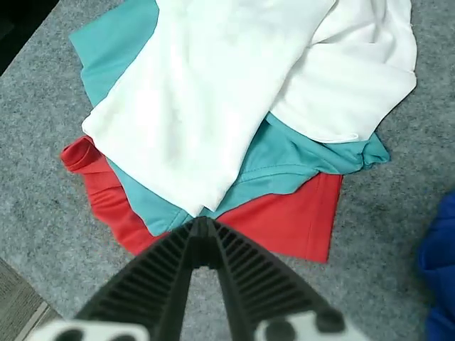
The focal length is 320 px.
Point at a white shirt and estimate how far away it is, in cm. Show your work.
Pixel: (212, 93)
Edge pixels: (94, 107), (391, 107)
Size in the image = 391 - 94 = 297 px
True size ~ 25.2 cm
Distance from the camera = focal length * true size / size in the image = 320 * 25.2 / 297 = 27.2 cm
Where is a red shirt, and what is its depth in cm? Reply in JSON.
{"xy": [284, 223], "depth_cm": 28.0}
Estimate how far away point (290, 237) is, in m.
0.277
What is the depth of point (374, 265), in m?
0.264
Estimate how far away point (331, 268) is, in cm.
26.9
